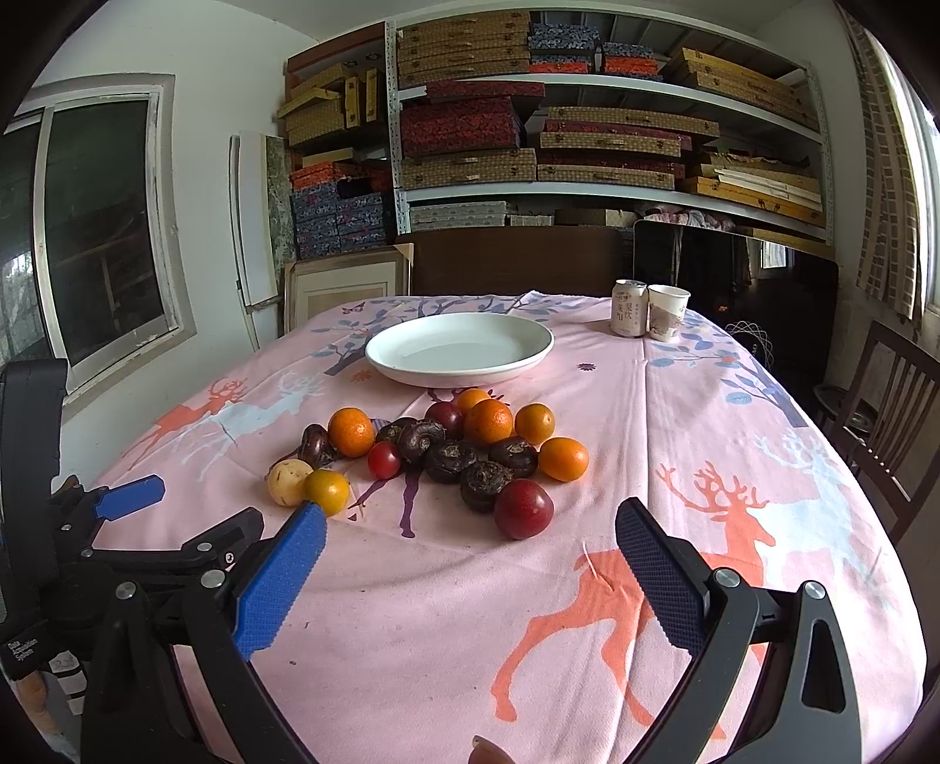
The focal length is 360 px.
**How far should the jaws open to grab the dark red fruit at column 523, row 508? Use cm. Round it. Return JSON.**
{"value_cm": 4}

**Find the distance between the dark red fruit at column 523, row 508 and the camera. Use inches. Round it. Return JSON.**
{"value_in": 9}

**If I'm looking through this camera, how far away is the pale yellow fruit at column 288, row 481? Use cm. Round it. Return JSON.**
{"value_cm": 26}

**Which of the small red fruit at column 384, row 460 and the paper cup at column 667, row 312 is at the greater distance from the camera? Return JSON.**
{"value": "paper cup"}

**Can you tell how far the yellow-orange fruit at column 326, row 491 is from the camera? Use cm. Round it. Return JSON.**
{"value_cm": 25}

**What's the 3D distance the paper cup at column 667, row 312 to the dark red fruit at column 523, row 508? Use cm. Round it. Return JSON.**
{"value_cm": 45}

